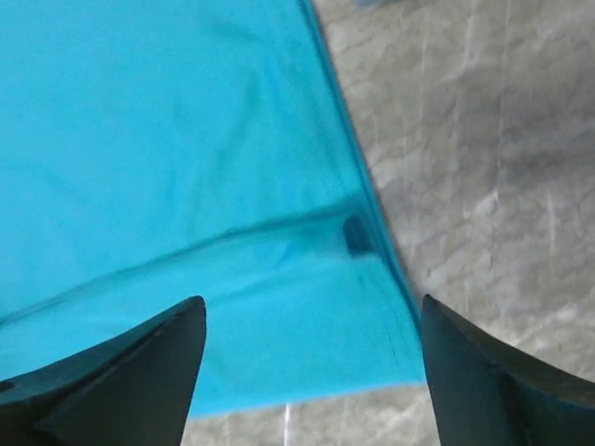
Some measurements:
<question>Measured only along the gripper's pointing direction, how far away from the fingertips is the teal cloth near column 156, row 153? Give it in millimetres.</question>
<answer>95 millimetres from the fingertips.</answer>
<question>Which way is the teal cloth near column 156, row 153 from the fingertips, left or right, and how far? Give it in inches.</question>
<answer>About 3.1 inches to the left.</answer>
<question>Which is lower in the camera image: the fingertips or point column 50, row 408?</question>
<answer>In the camera image, point column 50, row 408 appears lower than the fingertips.</answer>
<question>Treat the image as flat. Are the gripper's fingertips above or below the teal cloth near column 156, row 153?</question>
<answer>In the image, the gripper's fingertips are below the teal cloth near column 156, row 153.</answer>
